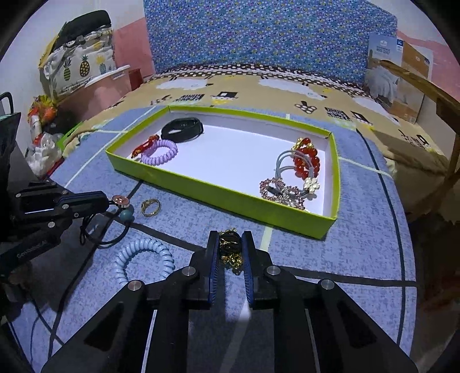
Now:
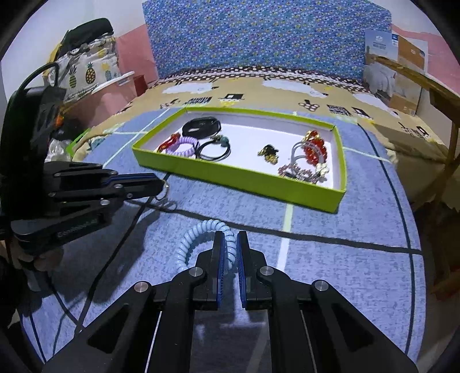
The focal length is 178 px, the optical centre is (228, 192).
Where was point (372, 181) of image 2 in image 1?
[369, 199]
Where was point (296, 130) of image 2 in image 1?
[287, 135]
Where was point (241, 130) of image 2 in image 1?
[226, 134]
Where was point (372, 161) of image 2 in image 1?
[370, 175]
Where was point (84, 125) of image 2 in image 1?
[77, 118]
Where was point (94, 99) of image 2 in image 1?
[87, 93]
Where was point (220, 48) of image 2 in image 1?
[219, 45]
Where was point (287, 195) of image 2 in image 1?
[266, 217]
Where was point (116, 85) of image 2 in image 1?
[111, 79]
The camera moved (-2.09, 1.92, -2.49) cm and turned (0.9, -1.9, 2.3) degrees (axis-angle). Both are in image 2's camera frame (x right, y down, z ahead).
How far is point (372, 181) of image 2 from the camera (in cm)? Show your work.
Match in image 1: (369, 199)
Lens distortion: too large to triangulate
Depth ~ 18.1 cm
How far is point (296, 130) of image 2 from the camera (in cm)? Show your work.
Match in image 1: (287, 135)
Lens distortion: too large to triangulate
Depth ~ 25.9 cm
